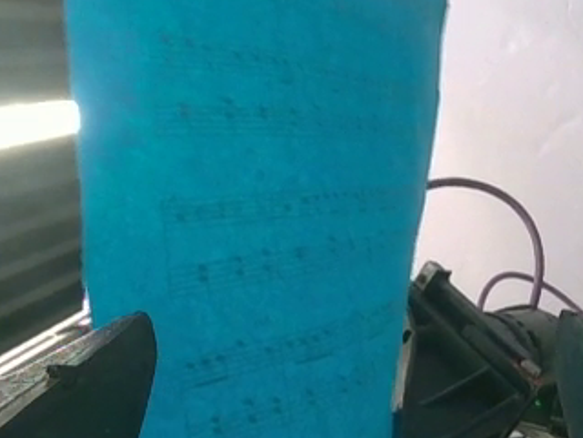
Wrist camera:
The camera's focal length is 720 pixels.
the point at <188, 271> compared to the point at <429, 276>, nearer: the point at <188, 271>
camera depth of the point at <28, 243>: 3.004 m
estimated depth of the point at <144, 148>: 0.159 m
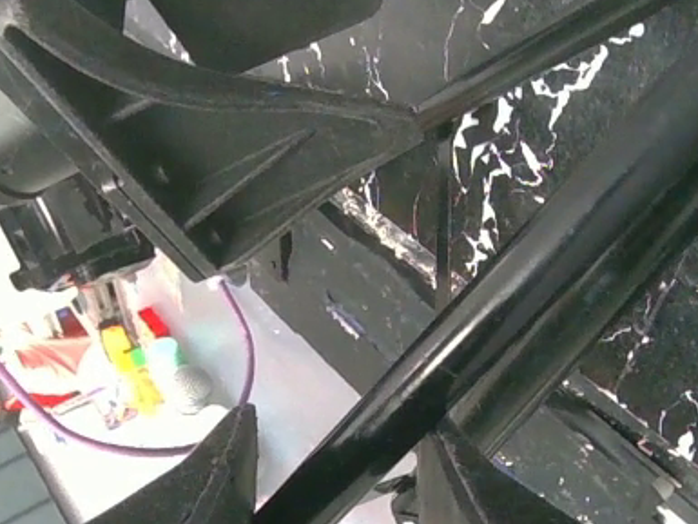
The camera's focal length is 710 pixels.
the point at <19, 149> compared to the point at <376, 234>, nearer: the point at <19, 149>
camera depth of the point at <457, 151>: 0.307 m
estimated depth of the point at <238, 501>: 0.107 m
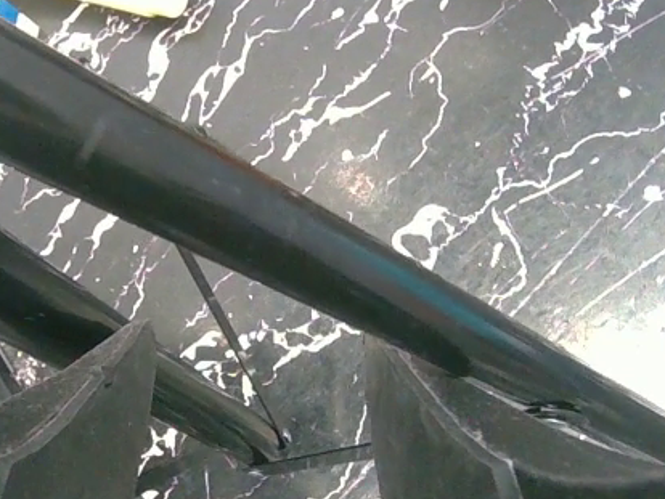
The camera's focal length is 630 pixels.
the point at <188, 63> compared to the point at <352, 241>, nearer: the point at <352, 241>
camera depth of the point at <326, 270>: 0.092 m
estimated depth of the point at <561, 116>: 0.293 m
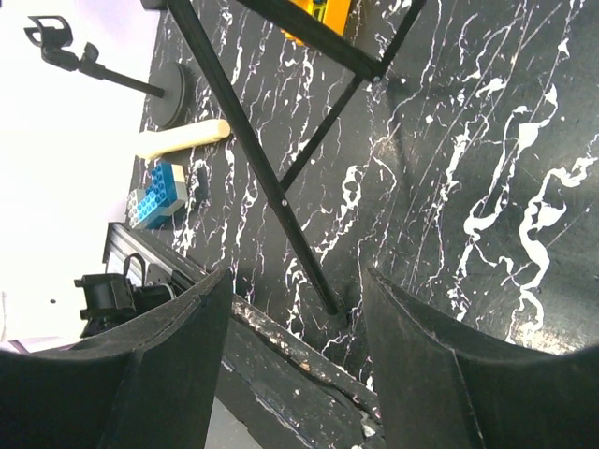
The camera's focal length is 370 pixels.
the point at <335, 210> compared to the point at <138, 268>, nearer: the point at <335, 210>
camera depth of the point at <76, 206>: 0.741 m
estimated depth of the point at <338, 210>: 0.386 m
